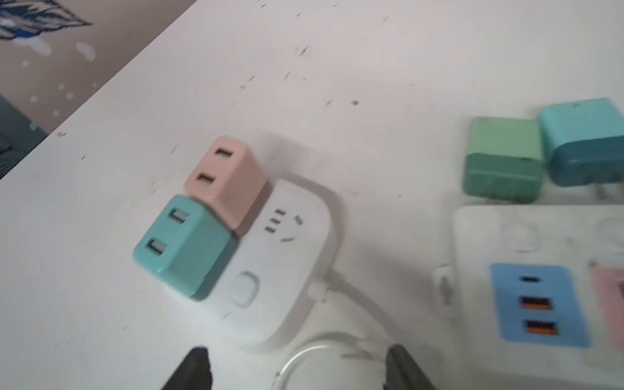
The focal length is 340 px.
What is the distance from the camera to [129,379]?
8.76 inches

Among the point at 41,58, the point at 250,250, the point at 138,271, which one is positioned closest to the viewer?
the point at 250,250

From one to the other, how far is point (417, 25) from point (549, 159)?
182 mm

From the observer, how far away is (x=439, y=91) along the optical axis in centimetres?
28.1

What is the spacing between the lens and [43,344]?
0.250 m

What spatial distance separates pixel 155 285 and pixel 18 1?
0.386 meters

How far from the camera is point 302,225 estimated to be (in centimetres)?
21.5

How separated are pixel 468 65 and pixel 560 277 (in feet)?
0.604

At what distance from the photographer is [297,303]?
19.8 centimetres

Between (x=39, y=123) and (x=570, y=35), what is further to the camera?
(x=39, y=123)

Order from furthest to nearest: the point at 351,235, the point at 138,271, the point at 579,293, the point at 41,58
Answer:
the point at 41,58
the point at 138,271
the point at 351,235
the point at 579,293

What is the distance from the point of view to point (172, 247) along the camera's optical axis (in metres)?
0.173

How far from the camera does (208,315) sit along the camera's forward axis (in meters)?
0.199

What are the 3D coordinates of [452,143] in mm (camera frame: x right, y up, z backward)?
(103, 36, -254)

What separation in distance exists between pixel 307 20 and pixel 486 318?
13.14 inches

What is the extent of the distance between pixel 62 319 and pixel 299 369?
0.621 feet

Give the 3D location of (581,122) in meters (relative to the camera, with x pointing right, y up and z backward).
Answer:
(0.162, 0.042, -0.209)

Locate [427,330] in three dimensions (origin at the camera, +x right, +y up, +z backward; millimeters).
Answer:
(63, -70, -198)

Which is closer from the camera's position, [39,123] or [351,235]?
[351,235]

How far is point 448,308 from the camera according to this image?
20.0 cm

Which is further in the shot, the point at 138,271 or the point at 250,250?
the point at 138,271

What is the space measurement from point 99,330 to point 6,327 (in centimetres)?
9.1

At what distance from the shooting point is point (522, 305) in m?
0.166
